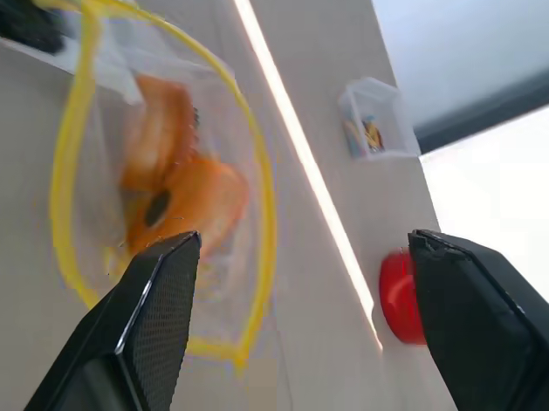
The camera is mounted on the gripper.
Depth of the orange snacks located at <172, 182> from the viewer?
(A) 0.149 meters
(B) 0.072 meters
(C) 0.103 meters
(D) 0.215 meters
D
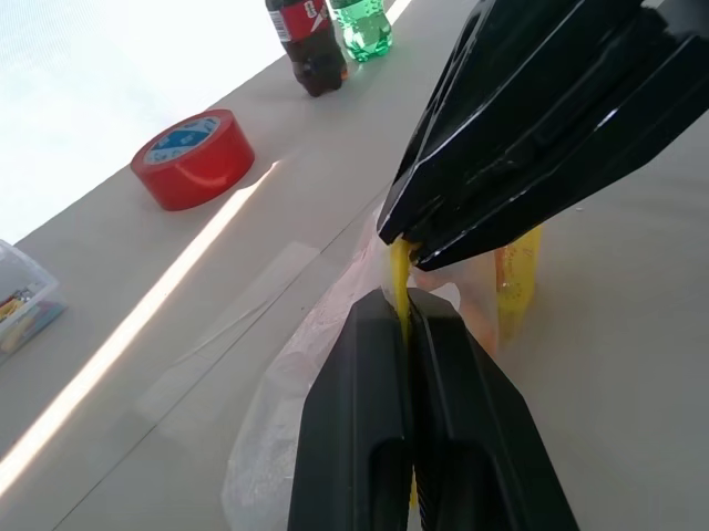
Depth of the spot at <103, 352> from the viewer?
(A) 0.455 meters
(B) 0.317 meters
B
